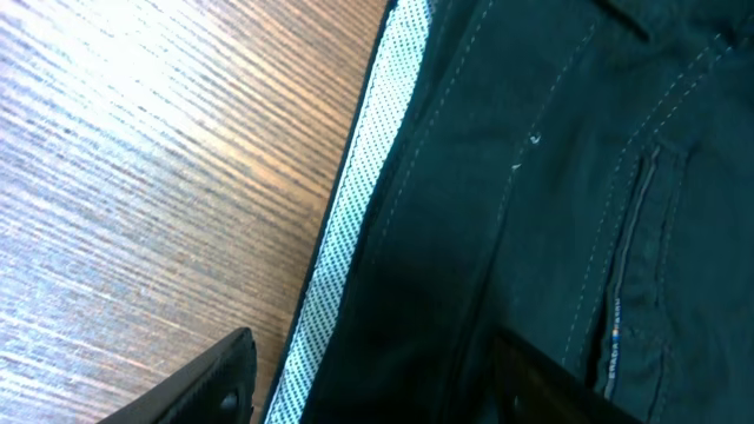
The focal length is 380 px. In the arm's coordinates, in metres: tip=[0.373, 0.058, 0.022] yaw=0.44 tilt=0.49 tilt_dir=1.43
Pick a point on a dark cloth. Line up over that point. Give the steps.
Dark cloth: pixel (559, 229)
Where the gripper would land: (350, 314)
Offset right in the picture ≈ 0.078 m
Offset up in the picture ≈ 0.026 m
Picture right, in the arm's axes = (cos(yaw), sin(yaw)) = (cos(0.44), sin(0.44)) = (0.905, 0.426)
Picture up, in the arm's axes = (-sin(yaw), cos(yaw)) = (-0.426, 0.905)
Move = offset right * picture right + offset up * picture up = 0.078 * (0.905, 0.426) + 0.026 * (-0.426, 0.905) = (0.060, 0.057) m
Target = tip + move = (0.373, 0.058) + (0.060, 0.057) = (0.433, 0.115) m
Length of the move = sqrt(0.060^2 + 0.057^2) = 0.083 m
Lined up before the move (within 0.02 m)? 0.083 >= 0.02, so no
